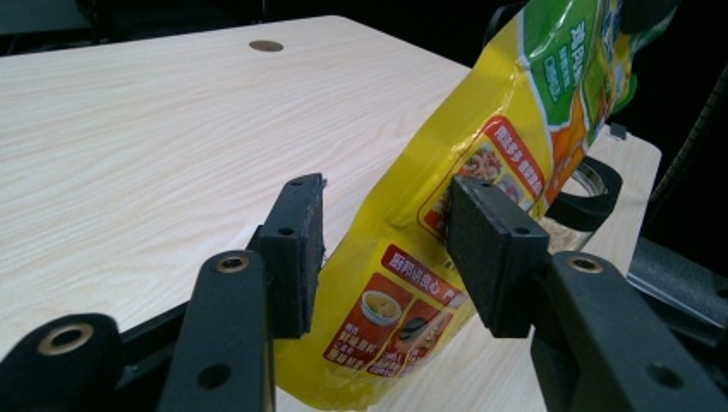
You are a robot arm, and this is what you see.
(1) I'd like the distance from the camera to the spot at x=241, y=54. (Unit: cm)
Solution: 50.7cm
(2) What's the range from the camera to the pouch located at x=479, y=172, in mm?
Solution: 107mm
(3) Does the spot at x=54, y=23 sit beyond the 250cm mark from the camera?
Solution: no
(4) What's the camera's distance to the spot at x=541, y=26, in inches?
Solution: 4.0in
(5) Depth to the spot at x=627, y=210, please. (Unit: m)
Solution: 0.370m
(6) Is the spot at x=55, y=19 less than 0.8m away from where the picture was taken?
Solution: no
